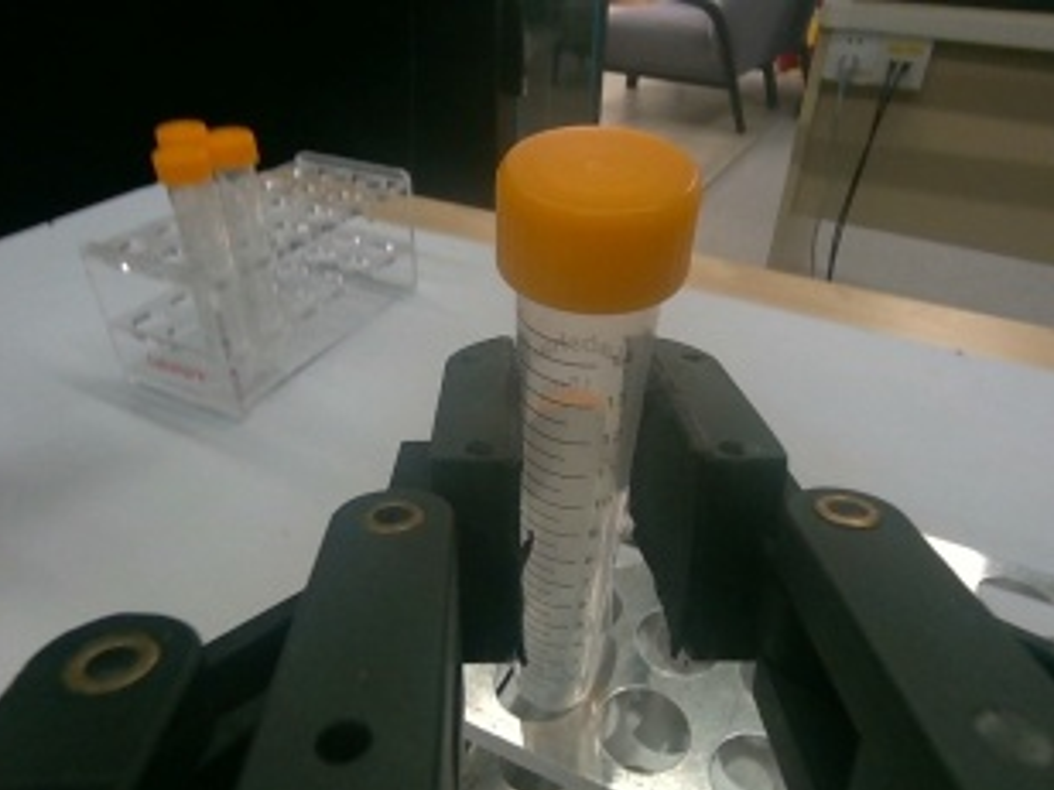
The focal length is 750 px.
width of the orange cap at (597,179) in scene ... 1.7 cm
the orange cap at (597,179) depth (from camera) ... 6.6 cm
